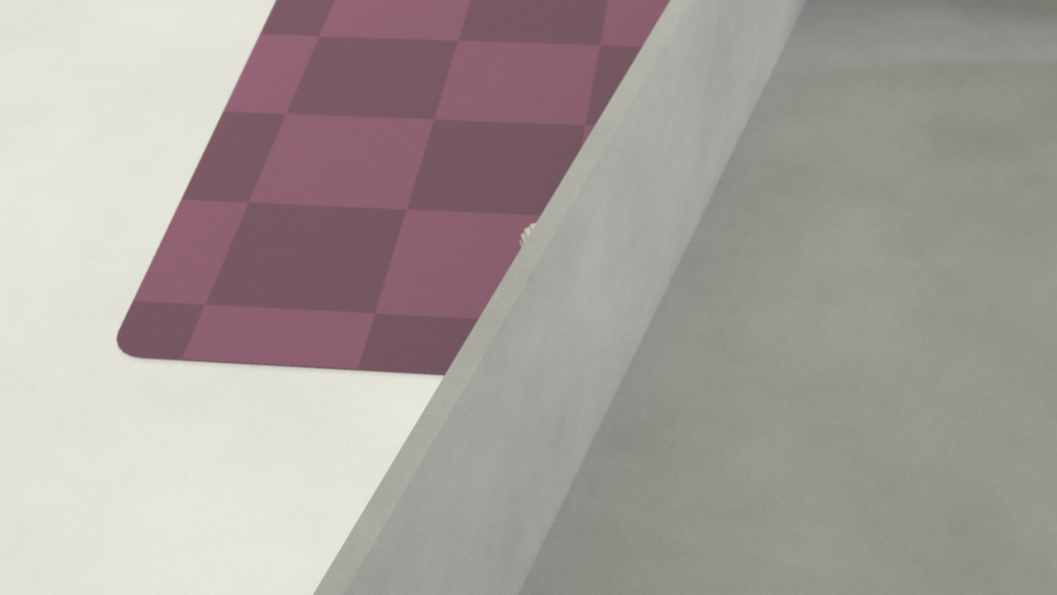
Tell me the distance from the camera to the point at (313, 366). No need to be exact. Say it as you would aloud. Sixteen inches.
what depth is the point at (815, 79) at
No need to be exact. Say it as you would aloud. Twenty inches.
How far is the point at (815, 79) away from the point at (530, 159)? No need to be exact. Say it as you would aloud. Three inches.
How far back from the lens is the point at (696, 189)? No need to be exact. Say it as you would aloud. Seventeen inches.
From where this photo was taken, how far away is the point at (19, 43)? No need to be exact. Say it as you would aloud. Twenty-one inches.
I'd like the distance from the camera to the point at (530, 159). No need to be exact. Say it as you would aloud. Nineteen inches.
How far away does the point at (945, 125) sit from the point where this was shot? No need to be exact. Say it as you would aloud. Nineteen inches.
